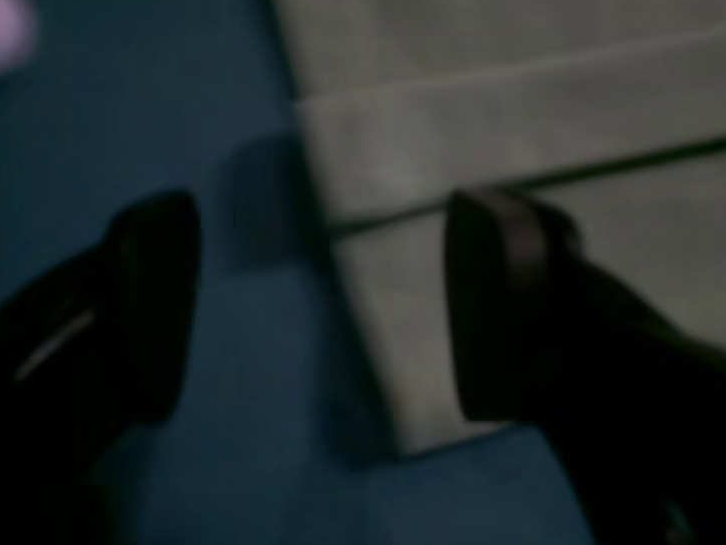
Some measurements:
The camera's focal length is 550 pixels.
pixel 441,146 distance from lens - 18.1 centimetres.
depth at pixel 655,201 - 18.9 centimetres.
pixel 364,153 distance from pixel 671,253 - 10.9 centimetres.
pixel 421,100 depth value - 18.2 centimetres.
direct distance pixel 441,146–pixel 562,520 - 12.5 centimetres.
